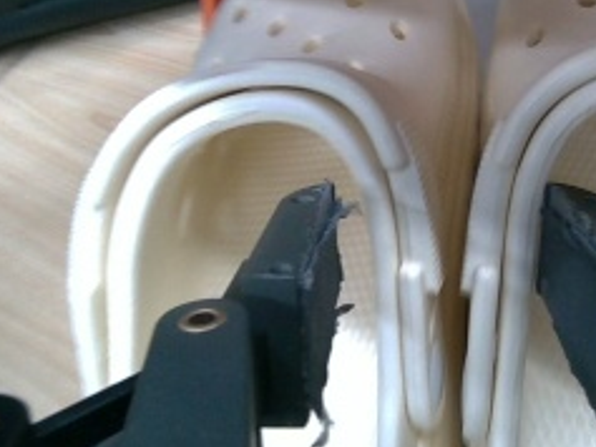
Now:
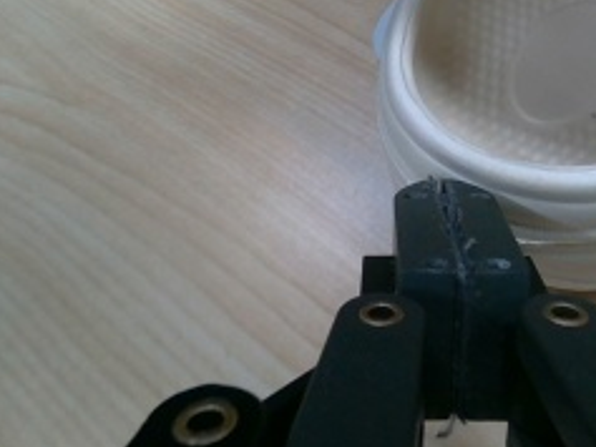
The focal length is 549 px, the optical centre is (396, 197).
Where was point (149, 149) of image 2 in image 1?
[17, 286]
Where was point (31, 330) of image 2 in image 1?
out of view
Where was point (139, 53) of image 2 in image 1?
[8, 200]
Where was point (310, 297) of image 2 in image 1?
hidden
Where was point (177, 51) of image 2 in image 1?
[41, 196]
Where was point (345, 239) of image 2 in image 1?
hidden
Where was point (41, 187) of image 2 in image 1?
out of view
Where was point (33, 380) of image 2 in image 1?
out of view
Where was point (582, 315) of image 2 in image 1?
on the gripper
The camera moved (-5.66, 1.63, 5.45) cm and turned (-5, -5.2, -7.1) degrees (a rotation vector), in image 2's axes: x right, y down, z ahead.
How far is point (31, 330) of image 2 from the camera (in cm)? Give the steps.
Same point in image 1: out of view, so can't triangulate
Estimated depth: about 17.9 cm
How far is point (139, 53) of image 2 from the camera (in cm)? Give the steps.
Same point in image 1: (8, 200)
Lens distortion: small
With the camera's turn undone = (8, 200) rotated by (5, 5.2, 7.1) degrees = (81, 111)
Shift in x = 81 - 139 = -58 px
Pixels from centre = 81 - 396 = -315 px
Depth = (focal length * move right - pixels from centre * move ahead) / shift = (549 * (-5.66) - (-315) * 5.45) / (-58) = (-3107.34 - (-1716.75)) / (-58) = -1390.59 / (-58) = 24.0 cm
